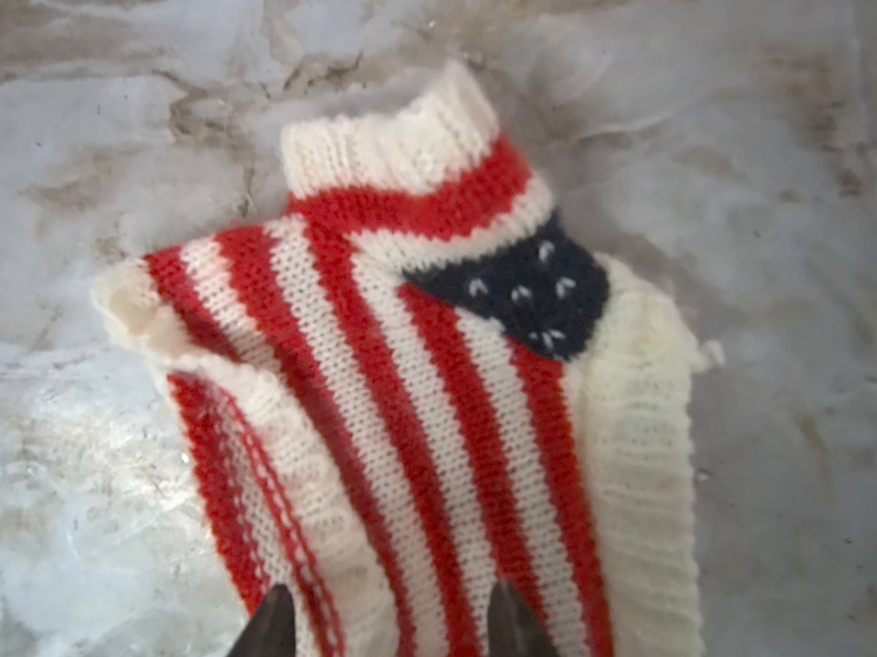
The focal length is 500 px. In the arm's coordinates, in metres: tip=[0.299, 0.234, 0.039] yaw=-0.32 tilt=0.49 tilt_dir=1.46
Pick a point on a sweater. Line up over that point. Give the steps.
Sweater: pixel (424, 387)
Going straight down, the gripper lands at: (393, 575)
Offset right in the image: about 0.006 m
Offset up in the image: about 0.038 m
Image right, in the arm's axes = (cos(yaw), sin(yaw)) = (cos(-0.32), sin(-0.32)) = (0.949, -0.315)
Image up, in the arm's axes = (-sin(yaw), cos(yaw)) = (0.315, 0.949)
Move = offset right * image right + offset up * image up = 0.006 * (0.949, -0.315) + 0.038 * (0.315, 0.949) = (0.018, 0.034) m
New position = tip + move = (0.299, 0.234) + (0.018, 0.034) = (0.317, 0.268) m
Distance to move = sqrt(0.018^2 + 0.034^2) = 0.038 m
Lined up already (within 0.02 m)? 0.038 >= 0.02, so no
